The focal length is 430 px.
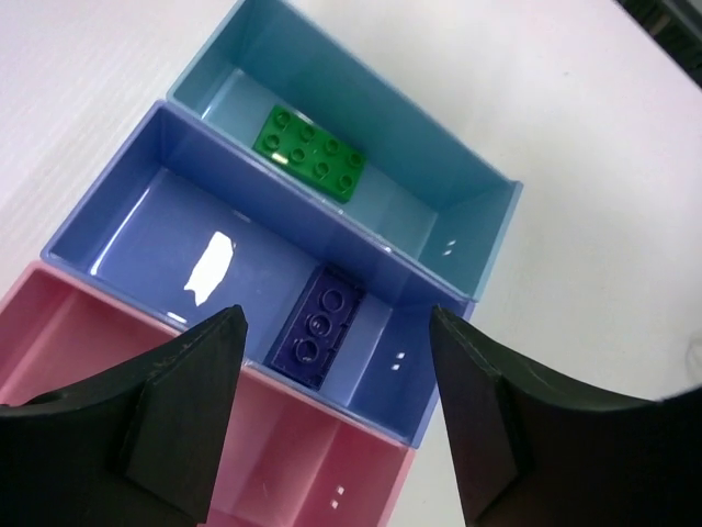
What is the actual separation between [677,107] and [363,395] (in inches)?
17.19

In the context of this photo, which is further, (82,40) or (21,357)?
(82,40)

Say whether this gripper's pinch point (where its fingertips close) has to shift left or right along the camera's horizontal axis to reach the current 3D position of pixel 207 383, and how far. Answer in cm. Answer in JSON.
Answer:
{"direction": "left", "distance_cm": 3.2}

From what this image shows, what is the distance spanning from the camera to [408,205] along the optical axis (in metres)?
0.283

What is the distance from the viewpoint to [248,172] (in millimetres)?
187

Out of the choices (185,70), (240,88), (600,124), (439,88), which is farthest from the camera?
(600,124)

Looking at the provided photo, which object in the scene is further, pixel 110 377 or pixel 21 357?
pixel 21 357

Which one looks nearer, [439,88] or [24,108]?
[24,108]

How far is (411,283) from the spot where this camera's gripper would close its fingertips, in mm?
78

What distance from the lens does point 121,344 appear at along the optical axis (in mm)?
209

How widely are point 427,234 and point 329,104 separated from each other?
10.4 cm

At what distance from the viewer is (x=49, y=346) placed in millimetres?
197

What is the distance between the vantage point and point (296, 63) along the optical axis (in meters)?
0.224

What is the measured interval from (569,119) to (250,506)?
373 mm

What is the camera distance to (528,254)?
325 millimetres

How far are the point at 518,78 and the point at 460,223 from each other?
0.542 feet

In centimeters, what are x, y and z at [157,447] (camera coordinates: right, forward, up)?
(-3.9, 8.5, -3.6)

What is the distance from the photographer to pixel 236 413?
0.744ft

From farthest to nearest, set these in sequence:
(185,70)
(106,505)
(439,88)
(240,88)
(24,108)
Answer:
(439,88) > (240,88) > (24,108) > (185,70) > (106,505)

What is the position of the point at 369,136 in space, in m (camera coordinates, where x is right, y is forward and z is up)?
(0.008, 0.251, 0.074)

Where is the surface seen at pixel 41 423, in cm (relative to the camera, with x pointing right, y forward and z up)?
(-4.0, 5.4, -2.0)

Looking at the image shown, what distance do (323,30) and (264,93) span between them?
2.63 inches

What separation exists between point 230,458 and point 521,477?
7.51 inches

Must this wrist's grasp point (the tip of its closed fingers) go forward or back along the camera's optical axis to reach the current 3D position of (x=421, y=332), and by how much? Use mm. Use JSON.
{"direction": "forward", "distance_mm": 81}

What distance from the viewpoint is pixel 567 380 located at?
0.083 m

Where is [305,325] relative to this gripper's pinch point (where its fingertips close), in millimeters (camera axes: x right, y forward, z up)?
(-21, 88, -15)

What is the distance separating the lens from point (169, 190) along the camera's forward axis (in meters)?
0.225
